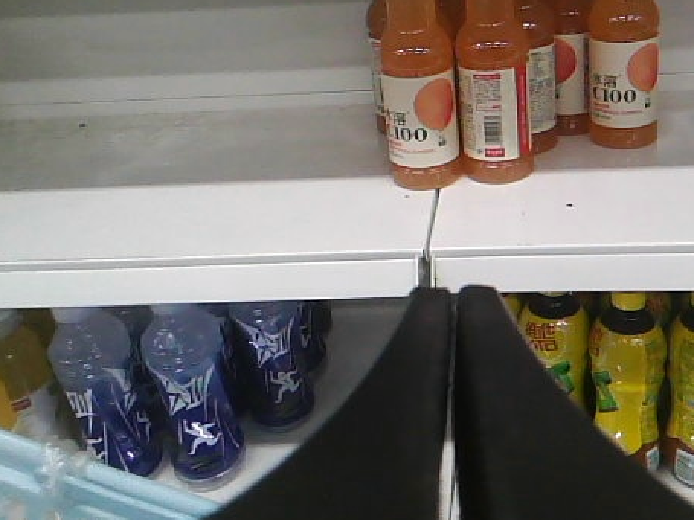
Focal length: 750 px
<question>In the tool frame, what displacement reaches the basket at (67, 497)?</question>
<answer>15.5 cm left, 17.1 cm down and 13.8 cm forward</answer>
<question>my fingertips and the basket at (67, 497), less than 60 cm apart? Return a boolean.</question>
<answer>True</answer>
